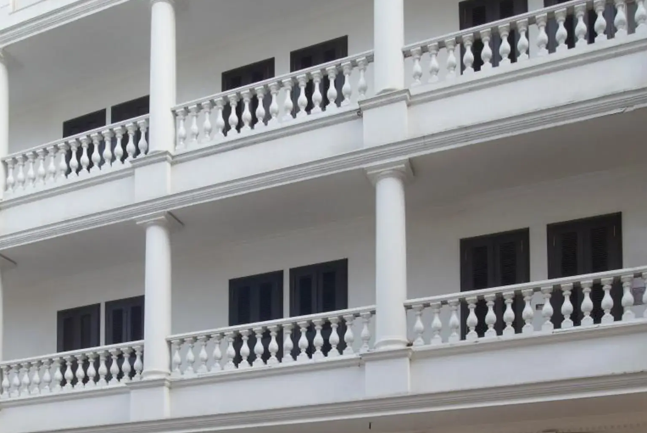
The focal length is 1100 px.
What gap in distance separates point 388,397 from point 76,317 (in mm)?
8354

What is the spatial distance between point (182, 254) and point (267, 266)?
182cm

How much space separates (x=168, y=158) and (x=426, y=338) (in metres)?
5.46

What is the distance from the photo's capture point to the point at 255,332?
16.8 m

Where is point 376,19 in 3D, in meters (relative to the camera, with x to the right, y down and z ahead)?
(0.76, -2.85, 16.16)

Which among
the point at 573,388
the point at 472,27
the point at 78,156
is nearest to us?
the point at 573,388

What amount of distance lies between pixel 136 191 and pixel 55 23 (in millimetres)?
3753

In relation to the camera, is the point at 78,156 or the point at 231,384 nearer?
the point at 231,384

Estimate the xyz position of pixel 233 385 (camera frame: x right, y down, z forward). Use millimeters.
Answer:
(-1371, 2573, 16518)

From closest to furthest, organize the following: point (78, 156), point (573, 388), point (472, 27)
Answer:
point (573, 388) → point (472, 27) → point (78, 156)

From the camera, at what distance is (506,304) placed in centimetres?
1515

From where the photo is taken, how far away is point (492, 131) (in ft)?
49.3

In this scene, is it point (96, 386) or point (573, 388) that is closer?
point (573, 388)

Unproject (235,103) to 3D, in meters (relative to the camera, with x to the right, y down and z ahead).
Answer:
(-1.46, -1.87, 18.38)

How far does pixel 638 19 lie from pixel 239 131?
21.4ft

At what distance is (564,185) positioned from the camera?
53.4 feet

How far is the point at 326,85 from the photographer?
18.8 m

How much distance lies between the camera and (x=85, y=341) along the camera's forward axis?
2076cm

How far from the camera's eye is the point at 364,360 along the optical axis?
1525 centimetres

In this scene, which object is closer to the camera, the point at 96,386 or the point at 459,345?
the point at 459,345

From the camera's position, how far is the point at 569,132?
14.8 meters

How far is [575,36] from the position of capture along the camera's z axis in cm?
1519

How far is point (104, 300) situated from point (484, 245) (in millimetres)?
7734
